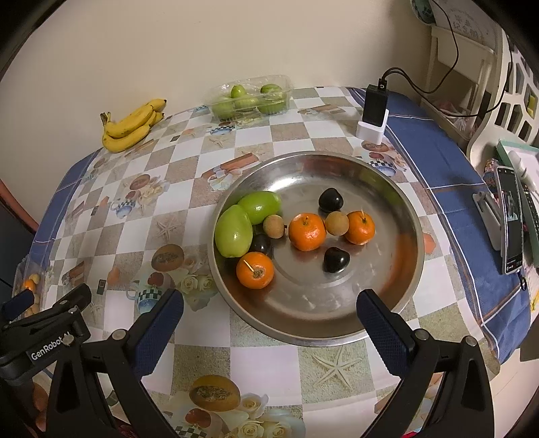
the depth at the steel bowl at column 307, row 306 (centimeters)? Roughly 19.5 cm.
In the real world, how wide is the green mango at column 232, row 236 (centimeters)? Roughly 3.8 cm.
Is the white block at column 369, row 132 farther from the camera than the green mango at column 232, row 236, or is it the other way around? The white block.
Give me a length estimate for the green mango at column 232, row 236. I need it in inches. Roughly 2.1 in.
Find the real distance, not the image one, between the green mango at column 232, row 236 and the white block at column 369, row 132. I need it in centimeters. Roughly 29.1 cm.
